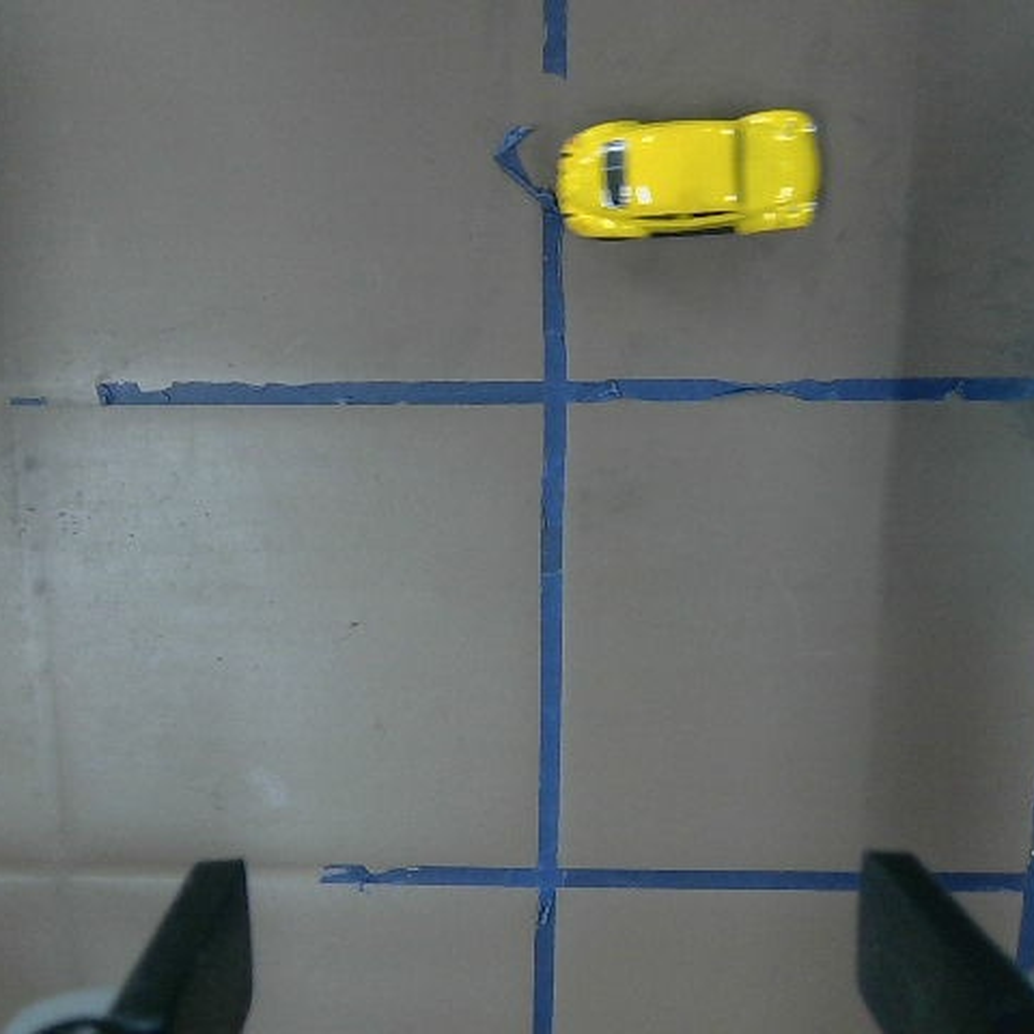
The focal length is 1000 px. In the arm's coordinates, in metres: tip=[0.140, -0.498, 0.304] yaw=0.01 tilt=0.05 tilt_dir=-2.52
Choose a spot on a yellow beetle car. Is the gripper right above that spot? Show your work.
Yellow beetle car: pixel (744, 173)
Where the gripper would land: (531, 559)
Offset right in the image ~ 0.088 m
Offset up in the image ~ 0.166 m
Image right, in the arm's axes = (cos(yaw), sin(yaw)) = (cos(0.01), sin(0.01)) = (1.000, 0.010)
Image up, in the arm's axes = (-sin(yaw), cos(yaw)) = (-0.010, 1.000)
Move = offset right * image right + offset up * image up = 0.088 * (1.000, 0.010) + 0.166 * (-0.010, 1.000) = (0.086, 0.167) m
Goal = tip + move = (0.140, -0.498) + (0.086, 0.167) = (0.226, -0.331) m
Length of the move = sqrt(0.086**2 + 0.167**2) = 0.188 m
Lined up (within 0.02 m)? 0.188 >= 0.02, so no
